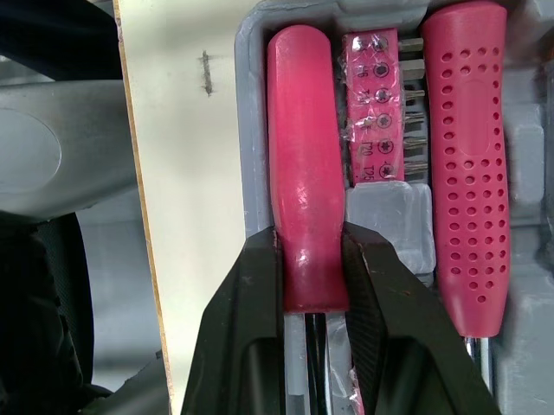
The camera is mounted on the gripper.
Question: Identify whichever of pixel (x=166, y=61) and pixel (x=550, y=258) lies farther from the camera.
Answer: pixel (x=166, y=61)

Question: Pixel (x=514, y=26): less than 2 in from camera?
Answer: no

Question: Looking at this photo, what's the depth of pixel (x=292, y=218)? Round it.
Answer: about 3 in

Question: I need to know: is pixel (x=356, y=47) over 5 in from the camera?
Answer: no

